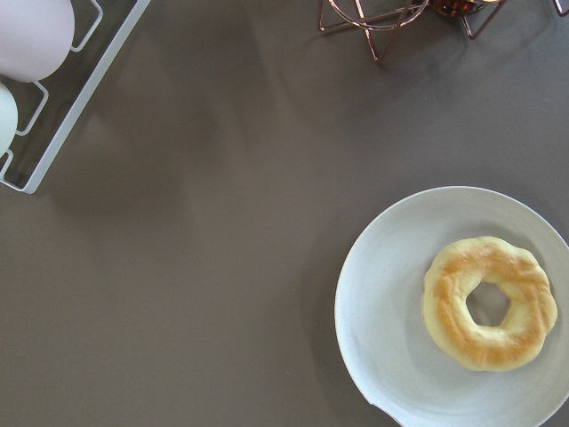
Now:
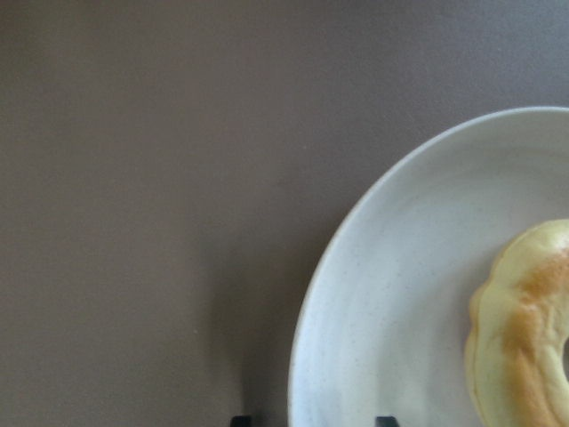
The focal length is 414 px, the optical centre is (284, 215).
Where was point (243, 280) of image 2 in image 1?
[315, 267]
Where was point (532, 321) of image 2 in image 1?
[446, 284]
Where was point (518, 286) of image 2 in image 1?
[441, 268]
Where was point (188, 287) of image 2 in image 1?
[291, 270]
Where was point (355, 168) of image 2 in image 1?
[366, 215]
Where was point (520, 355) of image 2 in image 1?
[441, 299]
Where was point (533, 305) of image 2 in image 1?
[447, 277]
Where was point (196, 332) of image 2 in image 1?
[294, 290]
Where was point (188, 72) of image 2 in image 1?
[290, 175]
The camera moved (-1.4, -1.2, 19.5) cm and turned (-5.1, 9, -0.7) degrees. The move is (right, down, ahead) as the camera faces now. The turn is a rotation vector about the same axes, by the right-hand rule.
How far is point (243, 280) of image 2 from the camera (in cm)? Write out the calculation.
In image 1: (315, 267)
Lens distortion: small
Corrected for the turn = (315, 267) rotated by (5.1, -9, 0.7) degrees = (249, 230)
Disparity in y = 230 − 280 = -50 px
Pixels from centre = 230 − 215 = 15 px
Depth = (focal length × move down − pixels from centre × move ahead) ÷ disparity = (414 × (-1.2) − 15 × 19.5) ÷ (-50) = (-496.8 − 292.5) ÷ (-50) = -789.3 ÷ (-50) = 15.8 cm
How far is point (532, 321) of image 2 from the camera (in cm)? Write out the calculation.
In image 1: (446, 284)
Lens distortion: small
Corrected for the turn = (446, 284) rotated by (5.1, -9, 0.7) degrees = (373, 246)
Disparity in x = 373 − 532 = -159 px
Pixels from centre = 373 − 284 = 89 px
Depth = (focal length × move right − pixels from centre × move ahead) ÷ disparity = (414 × (-1.4) − 89 × 19.5) ÷ (-159) = (-579.6 − 1735.5) ÷ (-159) = -2315.1 ÷ (-159) = 14.6 cm
